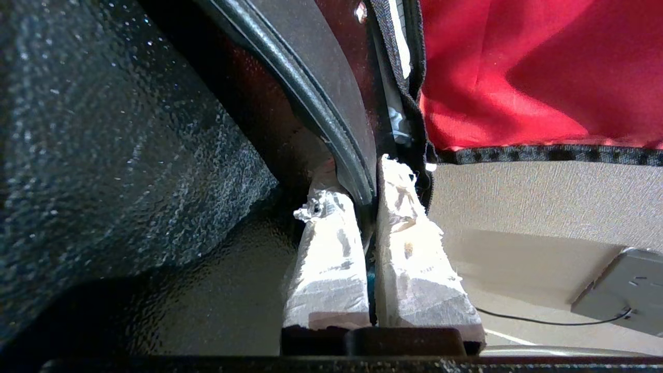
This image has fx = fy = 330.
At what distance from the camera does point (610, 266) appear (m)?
About 0.331 metres from the camera.
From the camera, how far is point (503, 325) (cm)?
Roughly 57.1 centimetres.
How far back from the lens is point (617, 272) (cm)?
That's 32.9 centimetres.
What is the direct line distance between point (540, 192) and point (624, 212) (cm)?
roughly 6.2 centimetres
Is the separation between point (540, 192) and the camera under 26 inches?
Yes
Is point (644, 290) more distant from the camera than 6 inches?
Yes
